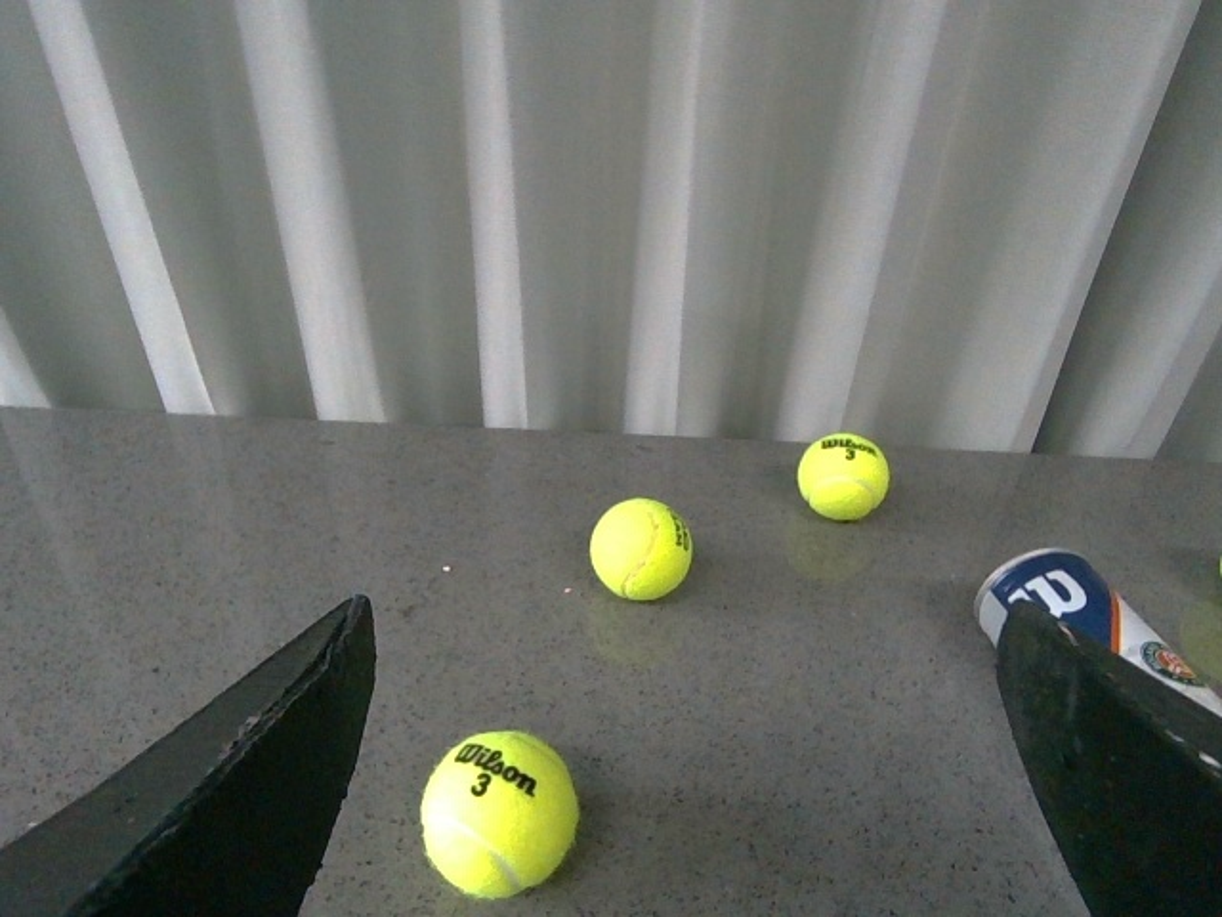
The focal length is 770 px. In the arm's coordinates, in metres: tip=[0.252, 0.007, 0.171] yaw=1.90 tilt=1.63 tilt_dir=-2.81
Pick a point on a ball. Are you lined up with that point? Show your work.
Ball: at (499, 807)
Where the gripper would land if it went straight down: below the image
Error right in the image ~ -0.049 m
Error up in the image ~ 0.137 m
Image right, in the arm's axes = (cos(yaw), sin(yaw)) = (cos(1.90), sin(1.90)) = (-0.323, 0.946)
Image up, in the arm's axes = (-sin(yaw), cos(yaw)) = (-0.946, -0.323)
Move = error right * image right + error up * image up = -0.049 * (-0.323, 0.946) + 0.137 * (-0.946, -0.323) = (-0.114, -0.091) m
Target = tip + move = (0.252, 0.007) + (-0.114, -0.091) = (0.138, -0.084) m
Length of the move = sqrt((-0.114)**2 + (-0.091)**2) = 0.146 m
Lined up (within 0.02 m)? 0.146 >= 0.02, so no
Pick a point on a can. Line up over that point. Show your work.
Can: at (1058, 581)
Where the gripper would land if it went straight down: below the image
Error right in the image ~ 0.235 m
Error up in the image ~ 0.252 m
Image right, in the arm's axes = (cos(yaw), sin(yaw)) = (cos(1.90), sin(1.90)) = (-0.323, 0.946)
Image up, in the arm's axes = (-sin(yaw), cos(yaw)) = (-0.946, -0.323)
Move = error right * image right + error up * image up = 0.235 * (-0.323, 0.946) + 0.252 * (-0.946, -0.323) = (-0.314, 0.141) m
Target = tip + move = (0.252, 0.007) + (-0.314, 0.141) = (-0.062, 0.148) m
Length of the move = sqrt((-0.314)**2 + 0.141**2) = 0.344 m
Already lined up (within 0.02 m)? 0.344 >= 0.02, so no
